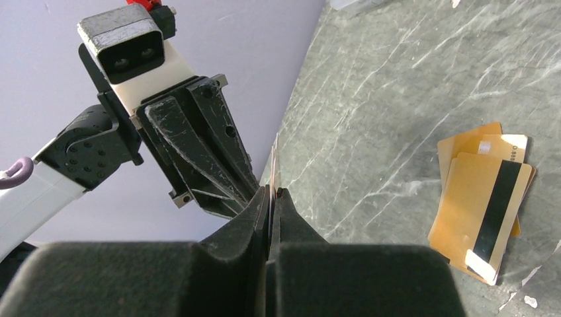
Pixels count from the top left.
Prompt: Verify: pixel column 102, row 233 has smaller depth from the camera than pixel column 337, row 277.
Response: no

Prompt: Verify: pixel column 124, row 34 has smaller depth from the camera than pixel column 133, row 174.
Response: yes

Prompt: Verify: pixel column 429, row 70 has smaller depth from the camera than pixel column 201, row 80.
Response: no

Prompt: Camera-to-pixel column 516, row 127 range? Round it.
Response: 21 centimeters

